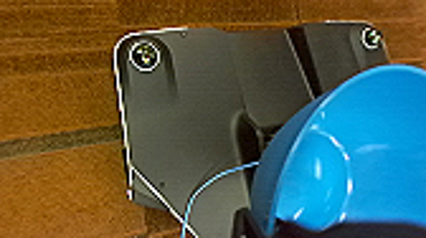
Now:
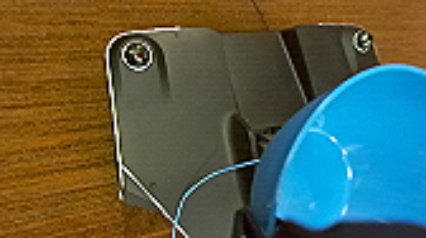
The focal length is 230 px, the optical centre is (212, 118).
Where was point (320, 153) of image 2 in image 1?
moved
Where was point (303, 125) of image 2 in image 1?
on the gripper
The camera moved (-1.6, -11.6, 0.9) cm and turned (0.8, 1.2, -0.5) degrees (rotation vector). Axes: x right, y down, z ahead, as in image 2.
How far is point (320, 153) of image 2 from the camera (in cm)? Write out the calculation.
Same point in image 1: it moved, so can't triangulate
Depth ≈ 17.4 cm
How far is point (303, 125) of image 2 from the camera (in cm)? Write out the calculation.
Same point in image 1: it moves with the camera, so can't triangulate
Depth ≈ 12.2 cm
